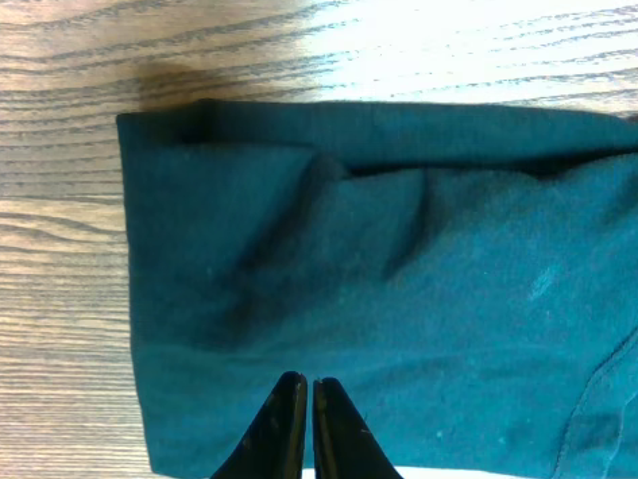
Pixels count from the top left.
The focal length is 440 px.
Checking pixel (14, 115) against pixel (618, 383), the farther from the camera turns out to be pixel (618, 383).
Checking pixel (557, 440) against pixel (4, 162), the farther from the camera turns out to be pixel (557, 440).
In the real scene, pixel (296, 285) and pixel (351, 205) are separated by 0.038 meters, point to point.
